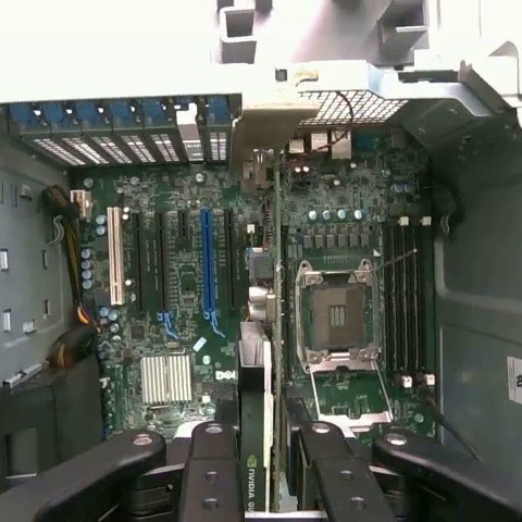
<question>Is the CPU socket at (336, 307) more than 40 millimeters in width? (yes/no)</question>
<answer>yes</answer>
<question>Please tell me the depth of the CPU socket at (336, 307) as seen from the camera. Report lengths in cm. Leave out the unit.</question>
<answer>38.9</answer>
